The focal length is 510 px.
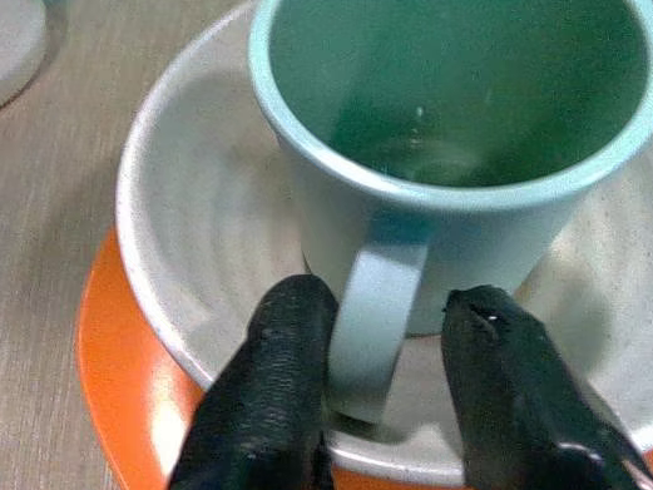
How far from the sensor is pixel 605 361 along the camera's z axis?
0.399 ft

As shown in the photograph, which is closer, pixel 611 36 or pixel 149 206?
pixel 611 36

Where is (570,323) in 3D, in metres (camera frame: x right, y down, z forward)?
(0.069, 0.022, 0.140)

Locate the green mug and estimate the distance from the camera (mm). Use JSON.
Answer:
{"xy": [440, 109], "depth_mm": 157}

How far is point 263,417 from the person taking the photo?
0.199 feet

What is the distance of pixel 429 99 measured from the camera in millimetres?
155

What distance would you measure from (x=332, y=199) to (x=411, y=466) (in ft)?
0.17

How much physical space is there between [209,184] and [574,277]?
0.11m

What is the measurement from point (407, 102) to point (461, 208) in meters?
0.08

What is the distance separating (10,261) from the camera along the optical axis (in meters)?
0.22

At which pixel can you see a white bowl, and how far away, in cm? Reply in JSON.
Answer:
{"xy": [179, 198], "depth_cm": 14.0}

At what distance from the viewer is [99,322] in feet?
0.56

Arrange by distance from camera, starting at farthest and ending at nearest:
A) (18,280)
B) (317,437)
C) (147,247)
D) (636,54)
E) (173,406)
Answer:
1. (18,280)
2. (173,406)
3. (147,247)
4. (636,54)
5. (317,437)

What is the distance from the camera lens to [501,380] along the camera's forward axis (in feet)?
0.23

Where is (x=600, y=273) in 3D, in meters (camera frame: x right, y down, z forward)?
(0.079, 0.008, 0.143)

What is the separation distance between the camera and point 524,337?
0.07m

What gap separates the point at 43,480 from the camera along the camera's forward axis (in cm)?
17.5

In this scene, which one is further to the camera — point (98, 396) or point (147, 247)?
point (98, 396)

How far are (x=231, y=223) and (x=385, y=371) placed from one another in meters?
0.08
